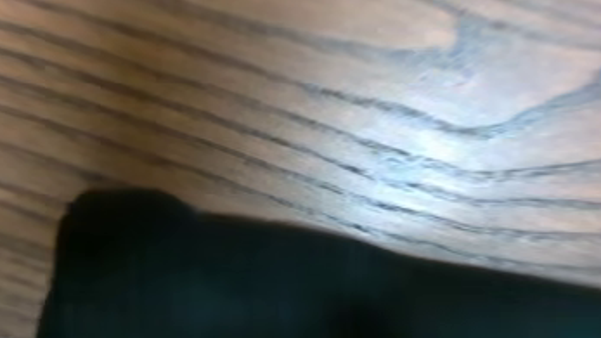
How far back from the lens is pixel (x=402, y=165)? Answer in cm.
13.6 cm

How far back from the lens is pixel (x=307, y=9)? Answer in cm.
13.3 cm

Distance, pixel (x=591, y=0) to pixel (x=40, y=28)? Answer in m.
0.131 m

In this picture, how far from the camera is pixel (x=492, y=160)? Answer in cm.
13.7 cm

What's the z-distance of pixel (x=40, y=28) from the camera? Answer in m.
0.129 m

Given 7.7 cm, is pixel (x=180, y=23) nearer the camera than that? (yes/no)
No

